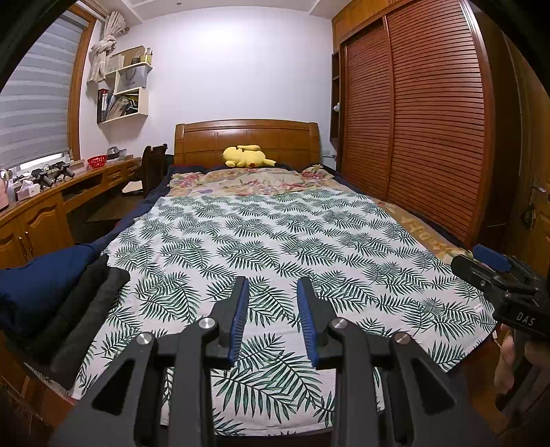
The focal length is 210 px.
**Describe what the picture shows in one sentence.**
A large bed with a leaf-patterned cover stands between a wooden desk on the left and a tall slatted wardrobe on the right, with dark gripper fingers in the foreground.

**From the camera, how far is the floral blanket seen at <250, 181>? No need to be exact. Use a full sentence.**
The floral blanket seen at <250, 181> sits 160 centimeters from the camera.

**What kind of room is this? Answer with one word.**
Bedroom

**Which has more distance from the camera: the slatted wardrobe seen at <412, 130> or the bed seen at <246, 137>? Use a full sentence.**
Of the two, the bed seen at <246, 137> and the slatted wardrobe seen at <412, 130>, the farther is the bed.

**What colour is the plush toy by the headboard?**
The plush toy is yellow.

